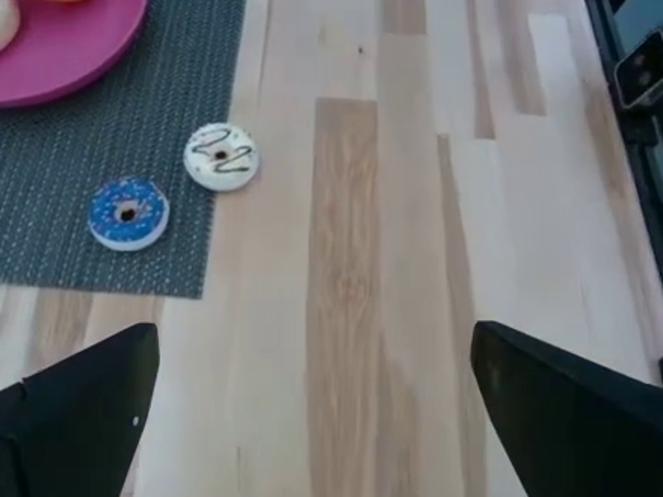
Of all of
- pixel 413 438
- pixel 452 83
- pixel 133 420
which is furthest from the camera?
pixel 452 83

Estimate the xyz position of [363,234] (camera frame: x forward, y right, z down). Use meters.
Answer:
(0.327, 0.020, -0.009)

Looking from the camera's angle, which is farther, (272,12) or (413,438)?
(272,12)

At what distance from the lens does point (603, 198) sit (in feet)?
1.21

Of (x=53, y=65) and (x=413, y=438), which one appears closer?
(x=413, y=438)

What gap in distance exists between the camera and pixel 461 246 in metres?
0.33

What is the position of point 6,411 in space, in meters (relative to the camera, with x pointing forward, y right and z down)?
(0.060, -0.044, 0.022)

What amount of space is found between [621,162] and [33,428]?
41.9cm

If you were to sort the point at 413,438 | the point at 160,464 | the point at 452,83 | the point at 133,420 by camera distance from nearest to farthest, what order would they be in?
1. the point at 133,420
2. the point at 160,464
3. the point at 413,438
4. the point at 452,83

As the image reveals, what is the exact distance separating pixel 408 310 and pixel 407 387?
47 millimetres

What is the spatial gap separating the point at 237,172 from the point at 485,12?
10.63 inches

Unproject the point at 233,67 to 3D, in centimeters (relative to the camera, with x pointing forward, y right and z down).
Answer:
(37.3, -7.6, -13.9)

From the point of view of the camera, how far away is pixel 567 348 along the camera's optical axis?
12.38 inches

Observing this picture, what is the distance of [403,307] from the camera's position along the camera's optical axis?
0.31 meters

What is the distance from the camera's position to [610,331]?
12.73 inches

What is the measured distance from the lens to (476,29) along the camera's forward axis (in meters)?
0.42

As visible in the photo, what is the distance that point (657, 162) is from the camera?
384 mm

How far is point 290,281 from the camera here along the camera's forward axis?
30.6 centimetres

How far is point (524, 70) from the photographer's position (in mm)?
411

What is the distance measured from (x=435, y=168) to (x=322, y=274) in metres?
0.12

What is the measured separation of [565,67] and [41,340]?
0.43 m

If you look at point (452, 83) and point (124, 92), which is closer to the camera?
point (124, 92)

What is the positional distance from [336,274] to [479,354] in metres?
0.21
